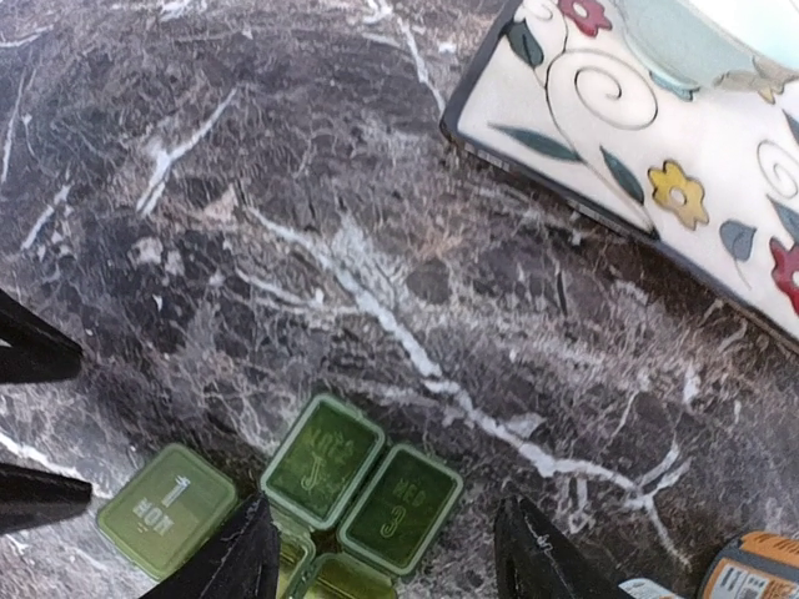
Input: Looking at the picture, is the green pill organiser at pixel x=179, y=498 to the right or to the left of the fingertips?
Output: Left.
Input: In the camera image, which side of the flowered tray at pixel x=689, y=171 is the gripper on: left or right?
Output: Left.
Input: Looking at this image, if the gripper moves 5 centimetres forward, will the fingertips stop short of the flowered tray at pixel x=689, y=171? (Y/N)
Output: Y.
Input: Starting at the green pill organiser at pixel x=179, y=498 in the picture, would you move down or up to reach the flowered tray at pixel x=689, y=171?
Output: Up.
